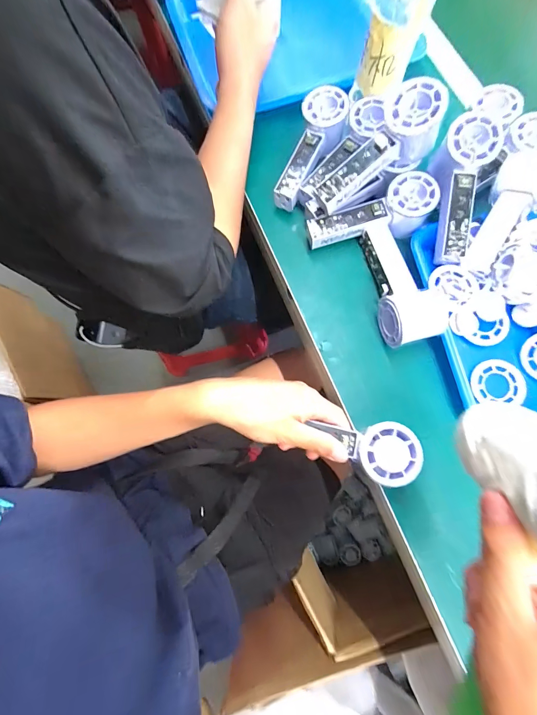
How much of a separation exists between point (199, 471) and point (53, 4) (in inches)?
19.35

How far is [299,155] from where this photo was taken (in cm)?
40.6

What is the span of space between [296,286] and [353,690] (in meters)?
0.92

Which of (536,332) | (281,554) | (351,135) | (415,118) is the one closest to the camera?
(415,118)

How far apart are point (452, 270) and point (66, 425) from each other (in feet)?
1.49

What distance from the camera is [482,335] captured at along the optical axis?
0.38 meters

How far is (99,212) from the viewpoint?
0.24 meters

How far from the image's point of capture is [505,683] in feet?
0.55

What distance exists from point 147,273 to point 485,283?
37.5 cm

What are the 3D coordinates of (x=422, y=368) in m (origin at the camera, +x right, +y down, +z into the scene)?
(0.183, 0.013, 0.378)

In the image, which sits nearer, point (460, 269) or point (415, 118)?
point (415, 118)

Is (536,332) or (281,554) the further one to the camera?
(281,554)

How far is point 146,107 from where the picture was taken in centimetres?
23.7

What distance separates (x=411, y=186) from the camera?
37.7 centimetres

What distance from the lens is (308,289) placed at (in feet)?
1.34

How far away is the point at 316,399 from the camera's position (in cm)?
31.6

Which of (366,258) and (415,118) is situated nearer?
(415,118)

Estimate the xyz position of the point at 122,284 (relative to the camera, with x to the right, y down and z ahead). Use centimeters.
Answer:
(-14.2, -7.1, 31.0)

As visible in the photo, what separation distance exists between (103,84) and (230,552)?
0.52 metres

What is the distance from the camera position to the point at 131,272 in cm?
29.8

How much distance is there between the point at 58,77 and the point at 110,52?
4.0cm

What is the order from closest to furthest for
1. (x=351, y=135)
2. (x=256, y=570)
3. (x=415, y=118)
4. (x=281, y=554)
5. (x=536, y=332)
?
(x=415, y=118) → (x=536, y=332) → (x=351, y=135) → (x=256, y=570) → (x=281, y=554)

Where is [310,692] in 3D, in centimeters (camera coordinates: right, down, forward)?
(8.8, 71.6, 68.1)
